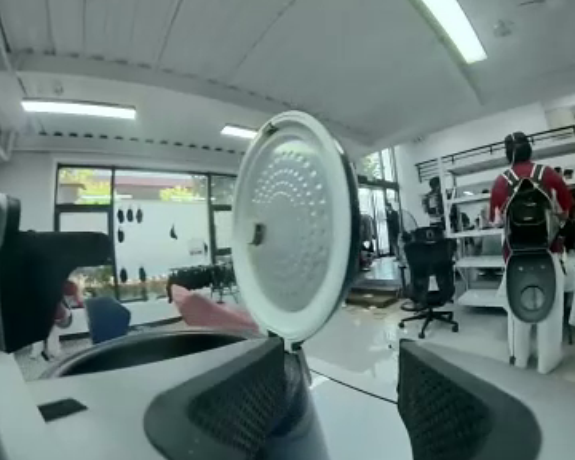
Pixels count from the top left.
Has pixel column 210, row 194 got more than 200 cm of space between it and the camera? Yes
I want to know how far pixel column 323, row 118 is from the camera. 329 cm
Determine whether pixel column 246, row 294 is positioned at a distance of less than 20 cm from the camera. No
